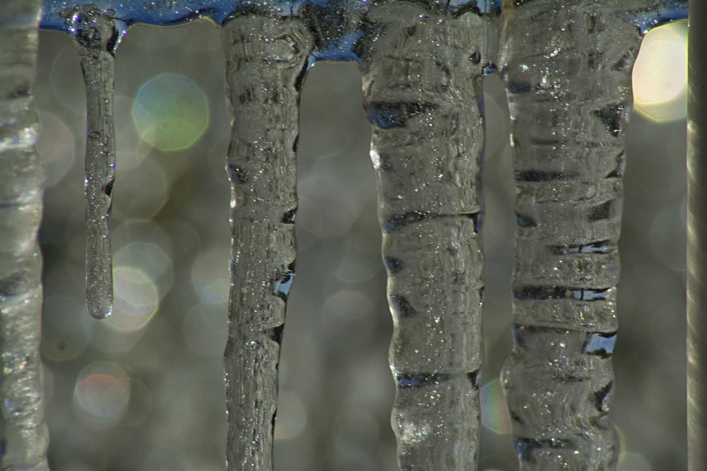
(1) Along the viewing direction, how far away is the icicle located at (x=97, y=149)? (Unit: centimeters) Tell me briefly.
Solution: The range from the camera to the icicle located at (x=97, y=149) is 20 cm.
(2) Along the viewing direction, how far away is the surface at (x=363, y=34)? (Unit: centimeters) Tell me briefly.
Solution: The range from the camera to the surface at (x=363, y=34) is 18 cm.
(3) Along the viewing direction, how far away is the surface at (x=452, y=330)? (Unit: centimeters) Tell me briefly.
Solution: The range from the camera to the surface at (x=452, y=330) is 18 cm.
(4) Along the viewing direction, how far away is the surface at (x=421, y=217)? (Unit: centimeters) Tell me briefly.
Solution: The range from the camera to the surface at (x=421, y=217) is 18 cm.
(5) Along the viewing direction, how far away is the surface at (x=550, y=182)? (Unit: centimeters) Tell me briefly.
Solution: The range from the camera to the surface at (x=550, y=182) is 18 cm.
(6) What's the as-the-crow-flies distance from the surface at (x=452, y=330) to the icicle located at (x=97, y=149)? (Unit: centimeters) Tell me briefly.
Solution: The straight-line distance between the surface at (x=452, y=330) and the icicle located at (x=97, y=149) is 9 cm.
